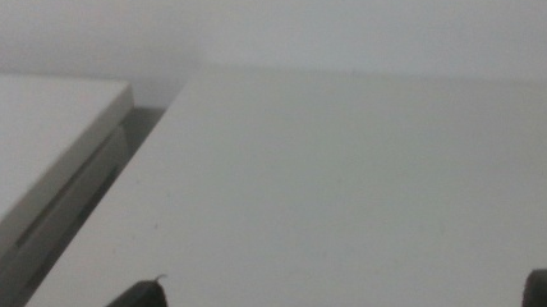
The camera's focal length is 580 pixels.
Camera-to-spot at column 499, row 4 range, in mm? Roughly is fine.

577 mm.

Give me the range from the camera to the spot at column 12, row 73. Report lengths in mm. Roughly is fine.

Estimated at 719 mm.

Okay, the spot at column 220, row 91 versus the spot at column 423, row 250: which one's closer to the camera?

The spot at column 423, row 250 sits closer.

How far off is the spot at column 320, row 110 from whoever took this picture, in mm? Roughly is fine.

Roughly 582 mm from the viewpoint.

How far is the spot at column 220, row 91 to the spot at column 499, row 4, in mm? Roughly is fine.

About 302 mm, straight-line.

